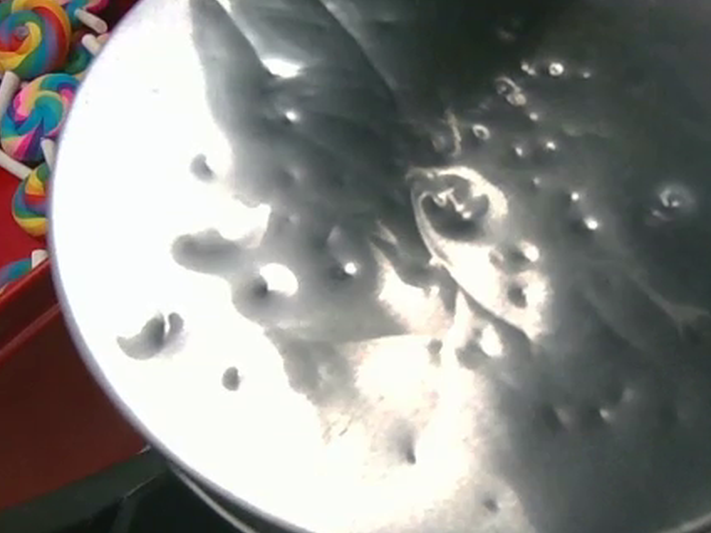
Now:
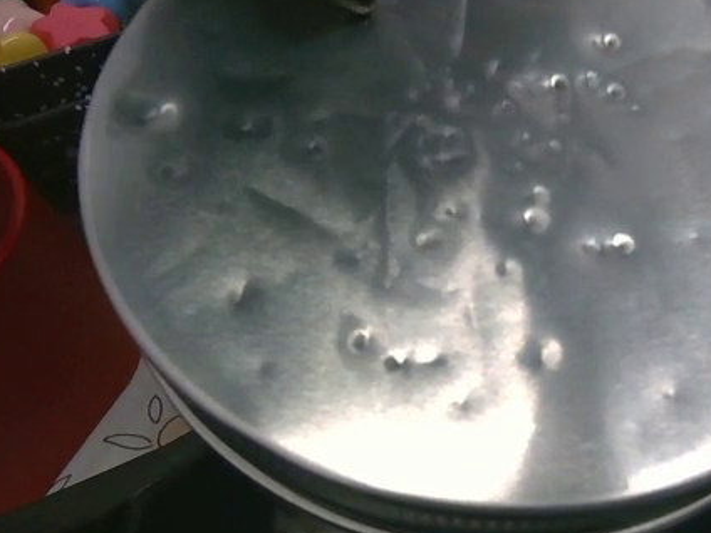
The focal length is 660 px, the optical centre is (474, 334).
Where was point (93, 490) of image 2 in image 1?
on the gripper
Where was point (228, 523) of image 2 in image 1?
on the gripper
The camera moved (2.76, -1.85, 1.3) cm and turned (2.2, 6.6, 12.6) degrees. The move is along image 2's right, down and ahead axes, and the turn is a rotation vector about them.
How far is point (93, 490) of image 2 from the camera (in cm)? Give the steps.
In image 1: it moves with the camera, so can't triangulate
Depth ≈ 9.0 cm
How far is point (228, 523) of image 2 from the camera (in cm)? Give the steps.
In image 1: it moves with the camera, so can't triangulate
Depth ≈ 11.3 cm
